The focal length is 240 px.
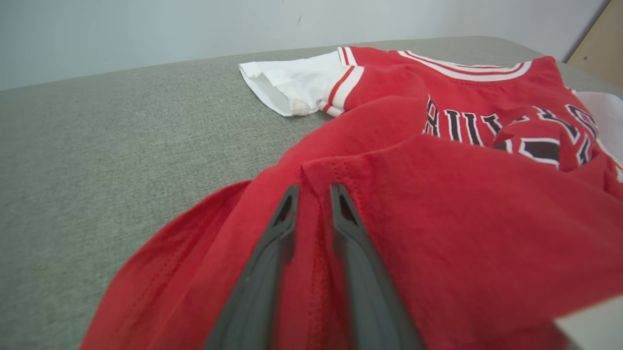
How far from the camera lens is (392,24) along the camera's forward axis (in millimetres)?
530

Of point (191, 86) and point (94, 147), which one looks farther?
point (191, 86)

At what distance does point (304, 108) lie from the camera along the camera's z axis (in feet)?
0.60

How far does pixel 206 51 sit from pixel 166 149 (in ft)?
1.16

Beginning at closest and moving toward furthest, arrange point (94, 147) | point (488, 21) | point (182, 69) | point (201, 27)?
1. point (94, 147)
2. point (182, 69)
3. point (201, 27)
4. point (488, 21)

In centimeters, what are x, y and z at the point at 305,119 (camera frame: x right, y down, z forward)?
(-0.4, -5.3, 18.9)

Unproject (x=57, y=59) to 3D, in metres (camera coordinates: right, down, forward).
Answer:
(-0.383, -0.192, 0.329)

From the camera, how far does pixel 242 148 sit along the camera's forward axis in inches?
6.34

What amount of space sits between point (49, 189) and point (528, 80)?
0.39 m

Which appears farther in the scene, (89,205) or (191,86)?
(191,86)

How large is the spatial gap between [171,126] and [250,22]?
1.154 feet

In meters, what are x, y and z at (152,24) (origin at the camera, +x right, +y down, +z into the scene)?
(-0.251, -0.257, 0.358)

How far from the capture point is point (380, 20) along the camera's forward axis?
0.52 meters

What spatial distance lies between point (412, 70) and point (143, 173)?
0.759 ft

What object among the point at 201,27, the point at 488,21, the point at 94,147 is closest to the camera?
the point at 94,147

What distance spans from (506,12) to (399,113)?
83.8 centimetres

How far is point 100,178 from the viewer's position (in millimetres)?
134

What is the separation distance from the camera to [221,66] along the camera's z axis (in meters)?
0.26

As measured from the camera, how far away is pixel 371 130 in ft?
0.44

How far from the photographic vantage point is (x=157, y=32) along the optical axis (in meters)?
0.37

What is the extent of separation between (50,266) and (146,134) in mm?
97

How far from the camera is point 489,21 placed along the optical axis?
63.5 centimetres

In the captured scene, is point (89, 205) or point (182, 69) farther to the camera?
point (182, 69)
